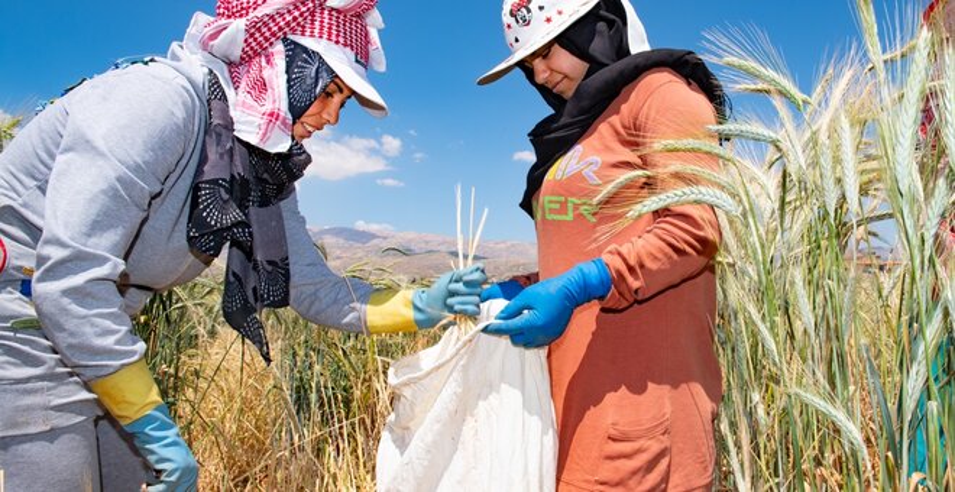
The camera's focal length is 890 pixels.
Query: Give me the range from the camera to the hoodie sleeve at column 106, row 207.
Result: ~1.23 meters.
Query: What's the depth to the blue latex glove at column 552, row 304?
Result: ~1.36 meters.
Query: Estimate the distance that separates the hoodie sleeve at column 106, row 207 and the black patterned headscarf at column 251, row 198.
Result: ~0.32 meters.
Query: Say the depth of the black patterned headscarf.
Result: ~1.52 meters.
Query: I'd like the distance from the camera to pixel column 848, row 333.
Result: ~1.08 meters.
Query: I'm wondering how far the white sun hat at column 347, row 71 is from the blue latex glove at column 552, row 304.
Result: ~0.53 meters.
